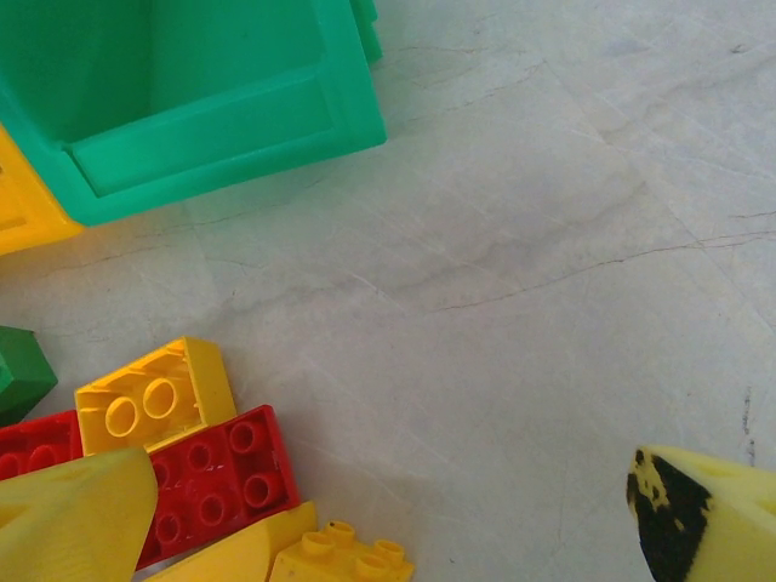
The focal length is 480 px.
1. If this photo were mirrored by mistake, on which side of the green brick at (28, 378) would the small red plastic lego brick at (224, 478) appear, left or right?
left
2. If the aim is to nudge the green brick at (28, 378) so it ends up nearer the small red plastic lego brick at (224, 478), should the gripper contact the green brick at (28, 378) on its left or right side from the camera's perspective?
left
3. Moving your eyes upward from the bottom of the picture, which do you hit first: the small red plastic lego brick at (224, 478) or the green brick at (28, 378)?
the small red plastic lego brick
